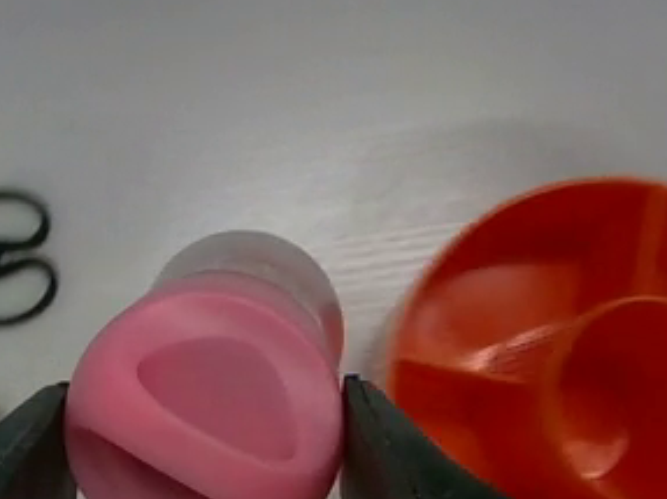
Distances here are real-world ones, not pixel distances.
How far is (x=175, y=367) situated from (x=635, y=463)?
0.242 m

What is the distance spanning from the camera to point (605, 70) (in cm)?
41.6

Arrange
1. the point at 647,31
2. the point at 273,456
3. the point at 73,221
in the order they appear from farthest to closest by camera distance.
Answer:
the point at 647,31 → the point at 73,221 → the point at 273,456

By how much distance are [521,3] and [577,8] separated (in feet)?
0.081

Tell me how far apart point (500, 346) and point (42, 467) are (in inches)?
11.16

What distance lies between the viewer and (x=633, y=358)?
318 millimetres

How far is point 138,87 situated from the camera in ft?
1.303

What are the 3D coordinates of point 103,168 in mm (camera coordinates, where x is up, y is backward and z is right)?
(35, -389, -99)

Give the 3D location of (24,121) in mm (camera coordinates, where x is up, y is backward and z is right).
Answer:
(56, -390, -134)

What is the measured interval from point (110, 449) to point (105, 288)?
255 millimetres

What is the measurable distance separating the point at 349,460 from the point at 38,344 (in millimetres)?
270

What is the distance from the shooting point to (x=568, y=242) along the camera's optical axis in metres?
0.348

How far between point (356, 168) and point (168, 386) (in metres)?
0.274

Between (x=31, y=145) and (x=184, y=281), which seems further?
(x=31, y=145)

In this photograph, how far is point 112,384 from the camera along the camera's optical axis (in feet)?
0.427

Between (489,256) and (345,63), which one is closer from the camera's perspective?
(489,256)

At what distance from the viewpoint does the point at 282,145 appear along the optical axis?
397 mm

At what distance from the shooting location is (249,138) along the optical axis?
15.61 inches

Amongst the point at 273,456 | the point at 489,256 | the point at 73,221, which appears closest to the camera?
the point at 273,456

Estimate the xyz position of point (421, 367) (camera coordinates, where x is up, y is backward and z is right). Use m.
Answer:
(-0.038, -0.296, 0.028)

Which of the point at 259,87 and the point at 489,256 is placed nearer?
the point at 489,256

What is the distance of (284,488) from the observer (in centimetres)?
13.1

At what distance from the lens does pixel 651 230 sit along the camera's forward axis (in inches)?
12.15
